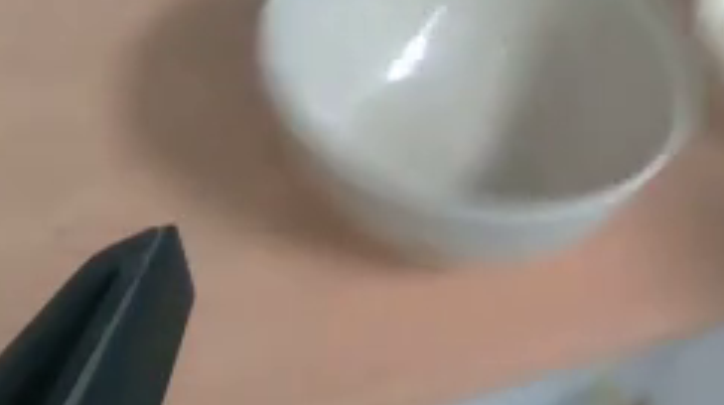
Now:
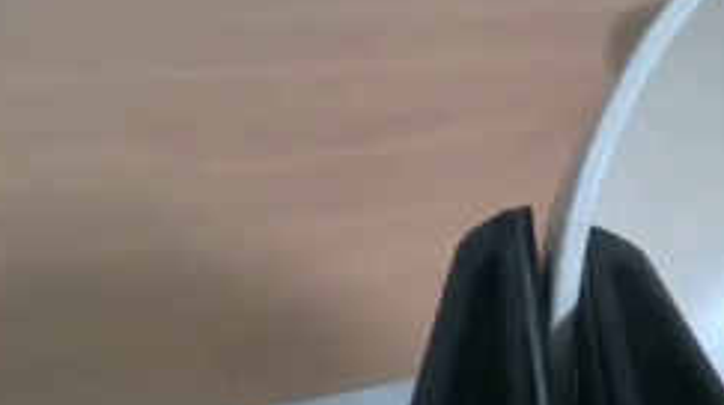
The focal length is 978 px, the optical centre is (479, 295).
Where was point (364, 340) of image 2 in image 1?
[410, 393]
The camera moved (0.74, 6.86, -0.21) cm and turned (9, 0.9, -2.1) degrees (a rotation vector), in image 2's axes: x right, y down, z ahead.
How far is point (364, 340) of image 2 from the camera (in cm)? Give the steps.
Match in image 1: (410, 393)
Lens distortion: small
With the camera's turn undone = (410, 393) rotated by (-9, -0.9, 2.1) degrees = (386, 549)
Parallax in y = 549 - 340 = 209 px
Pixels from centre = 549 - 295 = 254 px
Depth = (focal length * move down - pixels from centre * move ahead) / parallax = (978 * 6.86 - 254 * (-0.21)) / 209 = (6709.08 - (-53.34)) / 209 = 6762.42 / 209 = 32.4 cm
